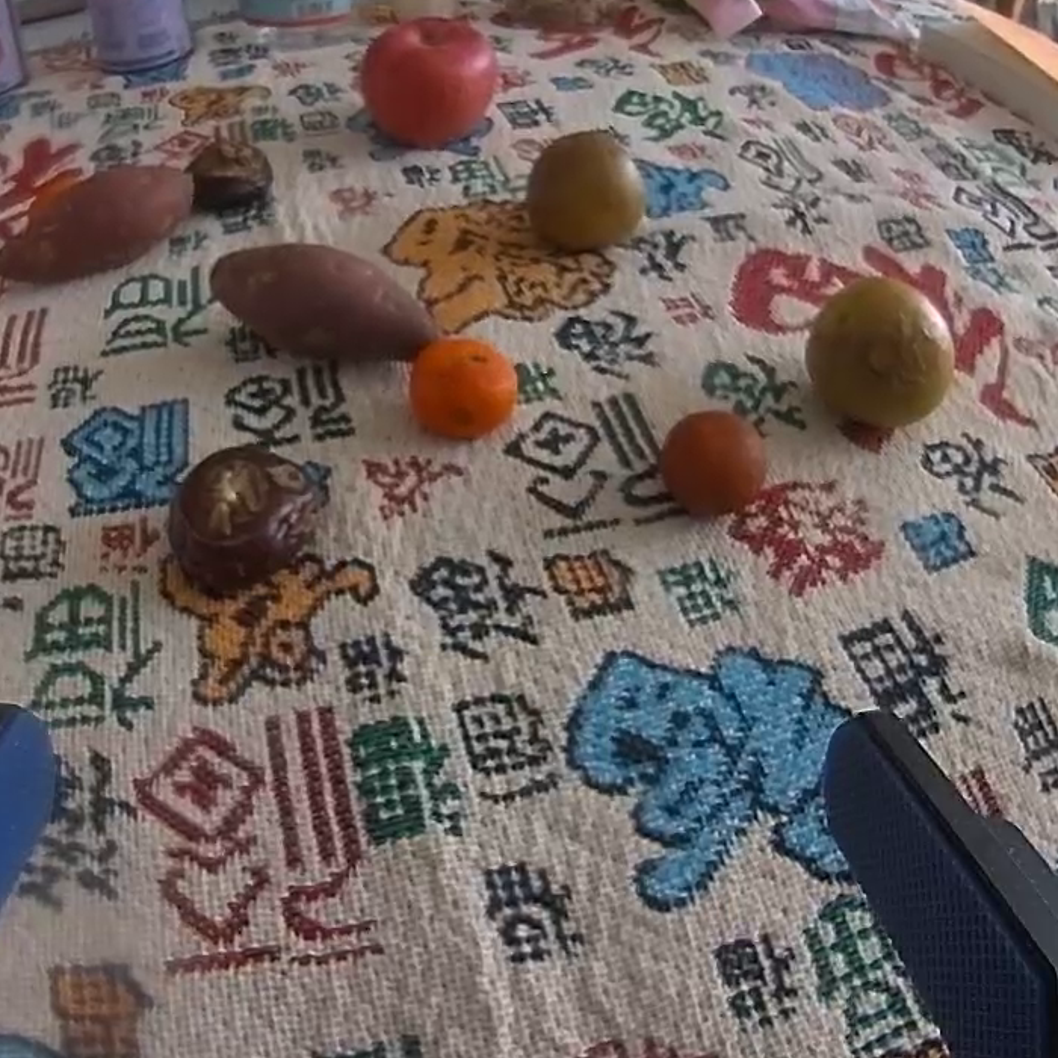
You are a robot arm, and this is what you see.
Query: Treated as a south-up map, would the red apple lie to the north of the tangerine @ <464, 386>?
Result: no
Query: If you set aside whichever of the red apple and the small brown fruit @ <714, 464> is farther from the camera, is the red apple what remains?
Result: no
Query: Scrolling through this picture from its upper end, which of the red apple or the tangerine @ <464, 386> do you come across first?
Result: the red apple
Query: Working right-to-left across the frame, which of the red apple and the small brown fruit @ <714, 464> gets handled last, the small brown fruit @ <714, 464> or the red apple?
Result: the red apple
Query: To get the red apple sharp after focusing on the small brown fruit @ <714, 464>, would the focus have to move farther out?
Result: yes
Query: Between the red apple and the small brown fruit @ <714, 464>, which would min() with key set to pixel x return, the small brown fruit @ <714, 464> or the red apple?
Result: the red apple
